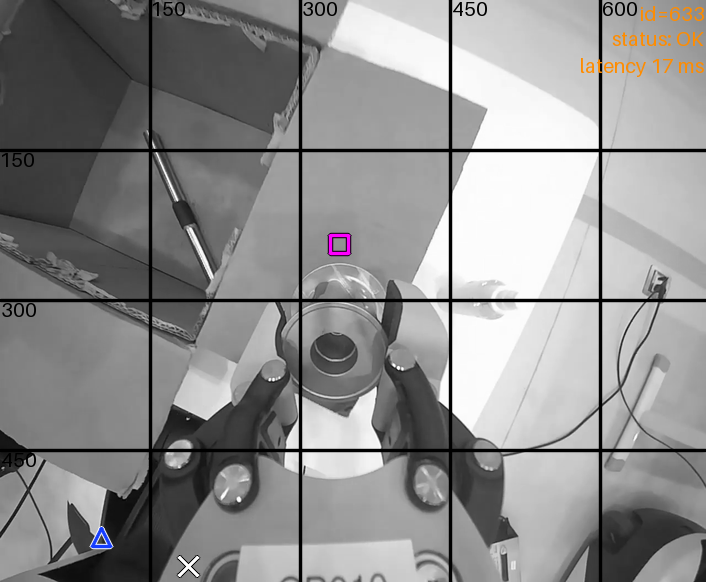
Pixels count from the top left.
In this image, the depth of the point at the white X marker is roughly 5 cm.
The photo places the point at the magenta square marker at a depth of 18 cm.
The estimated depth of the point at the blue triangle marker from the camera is 56 cm.
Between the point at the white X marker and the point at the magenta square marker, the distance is 16 cm.
